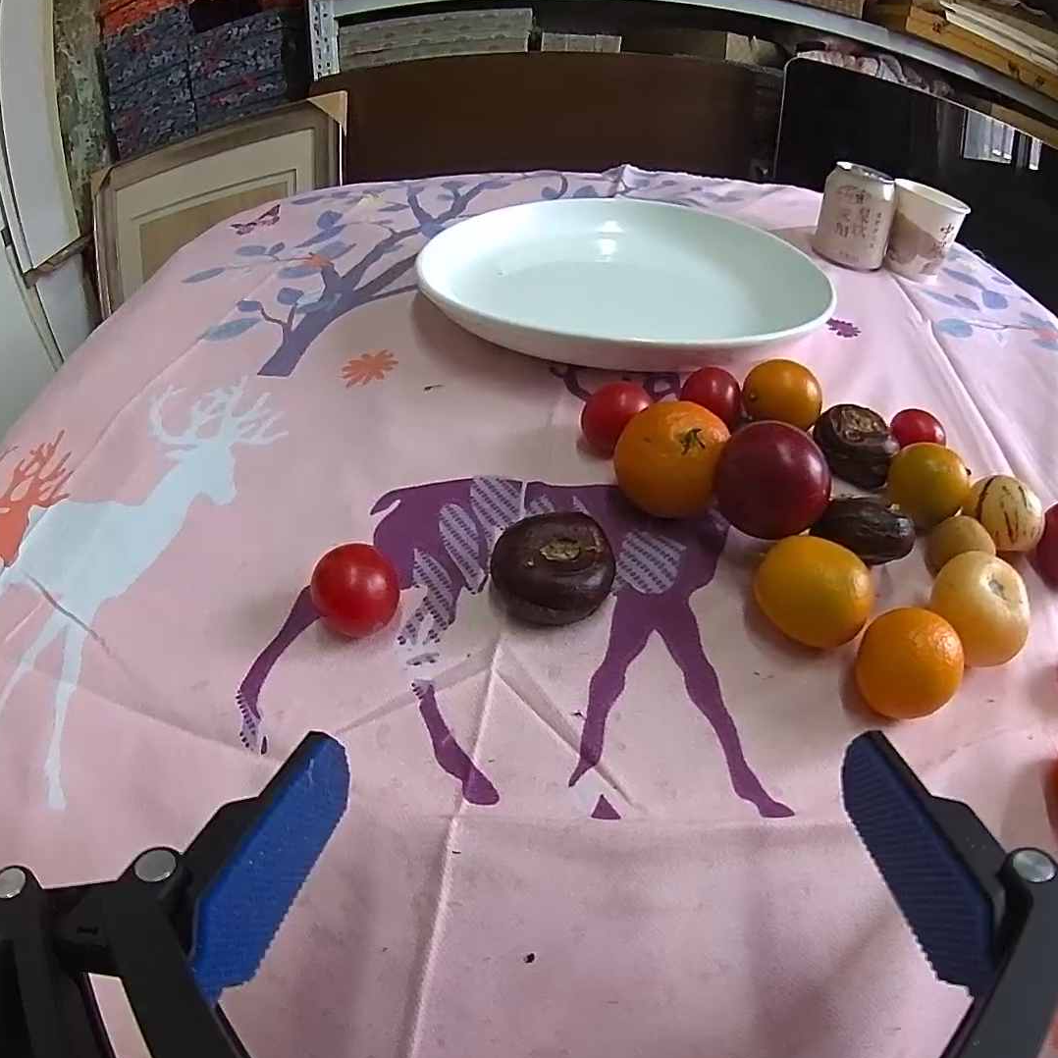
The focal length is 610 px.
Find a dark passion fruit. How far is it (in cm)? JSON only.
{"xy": [551, 568], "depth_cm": 19.2}
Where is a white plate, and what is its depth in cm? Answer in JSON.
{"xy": [627, 285], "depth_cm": 36.3}
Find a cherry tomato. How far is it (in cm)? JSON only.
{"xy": [354, 582], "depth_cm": 18.0}
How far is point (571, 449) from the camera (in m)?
0.257
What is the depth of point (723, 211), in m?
0.504
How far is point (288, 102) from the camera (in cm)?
87.4
